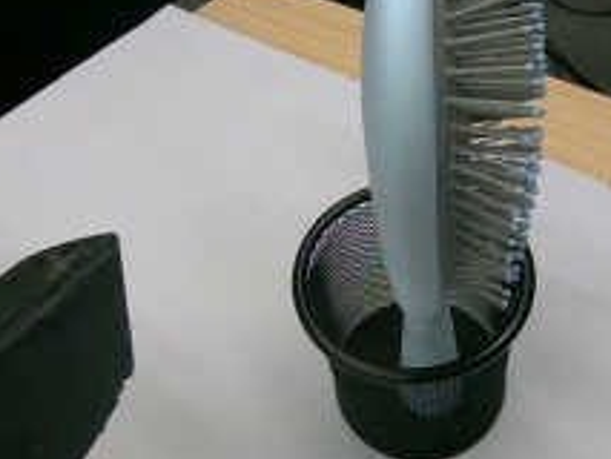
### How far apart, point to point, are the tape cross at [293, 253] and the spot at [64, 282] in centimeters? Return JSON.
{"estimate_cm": null}

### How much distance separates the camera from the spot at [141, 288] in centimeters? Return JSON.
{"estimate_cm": 36.8}

